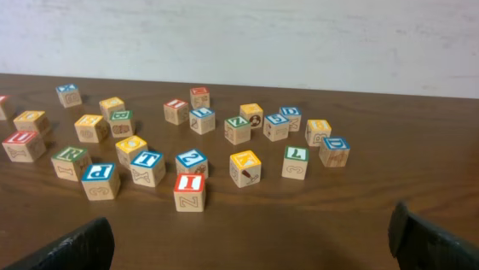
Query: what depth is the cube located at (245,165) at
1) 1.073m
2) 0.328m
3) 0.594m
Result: 2
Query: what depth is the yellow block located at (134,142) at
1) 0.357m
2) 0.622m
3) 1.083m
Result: 1
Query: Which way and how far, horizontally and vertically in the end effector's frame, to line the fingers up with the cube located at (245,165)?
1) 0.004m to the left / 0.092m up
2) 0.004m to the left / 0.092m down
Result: 2
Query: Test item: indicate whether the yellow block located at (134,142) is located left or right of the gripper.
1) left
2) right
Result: 1
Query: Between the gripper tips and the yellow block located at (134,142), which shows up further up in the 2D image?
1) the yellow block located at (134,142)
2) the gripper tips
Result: 1
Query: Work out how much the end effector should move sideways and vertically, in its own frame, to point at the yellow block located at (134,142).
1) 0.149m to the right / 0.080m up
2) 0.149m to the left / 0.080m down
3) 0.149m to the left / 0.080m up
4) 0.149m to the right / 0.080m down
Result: 2
